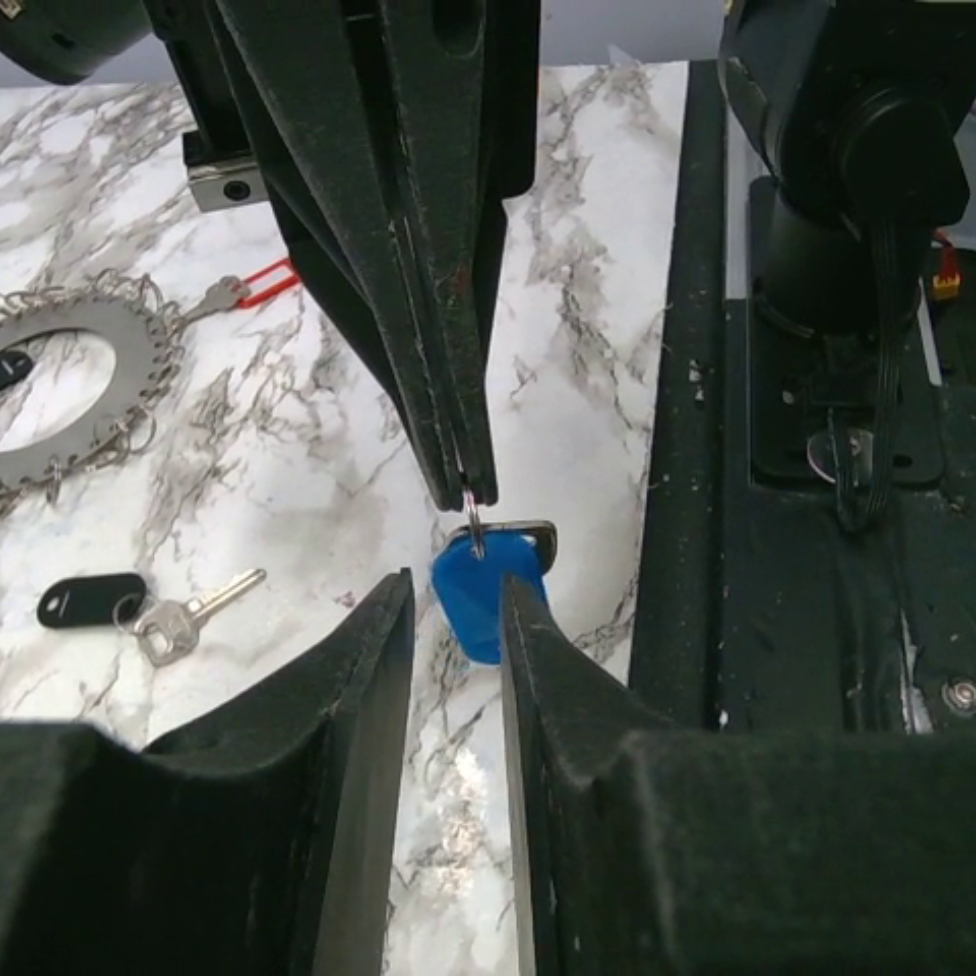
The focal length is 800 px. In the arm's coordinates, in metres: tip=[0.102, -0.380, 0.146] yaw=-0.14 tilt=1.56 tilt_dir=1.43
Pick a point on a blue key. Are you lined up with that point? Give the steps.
Blue key: at (468, 580)
Going straight down, the gripper lands at: (468, 641)
Offset right in the image: about 0.001 m
Offset up in the image: about 0.007 m
Image right, in the arm's axes = (cos(yaw), sin(yaw)) = (cos(-0.14), sin(-0.14)) = (0.990, -0.140)
Image up, in the arm's axes = (-sin(yaw), cos(yaw)) = (0.140, 0.990)
Move = offset right * image right + offset up * image up = 0.001 * (0.990, -0.140) + 0.007 * (0.140, 0.990) = (0.002, 0.007) m
Goal = tip + move = (0.102, -0.380) + (0.002, 0.007) = (0.104, -0.373) m
Length of the move = sqrt(0.002^2 + 0.007^2) = 0.007 m
Lined up (within 0.02 m)? 0.007 < 0.02, so yes
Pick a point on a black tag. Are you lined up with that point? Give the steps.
Black tag: at (84, 600)
Going straight down, the gripper lands at: (468, 641)
Offset right in the image: about -0.172 m
Offset up in the image: about 0.088 m
Image right, in the arm's axes = (cos(yaw), sin(yaw)) = (cos(-0.14), sin(-0.14)) = (0.990, -0.140)
Image up, in the arm's axes = (-sin(yaw), cos(yaw)) = (0.140, 0.990)
Move = offset right * image right + offset up * image up = -0.172 * (0.990, -0.140) + 0.088 * (0.140, 0.990) = (-0.158, 0.111) m
Goal = tip + move = (0.102, -0.380) + (-0.158, 0.111) = (-0.056, -0.269) m
Length of the move = sqrt((-0.158)^2 + 0.111^2) = 0.193 m
Lined up (within 0.02 m)? 0.193 >= 0.02, so no
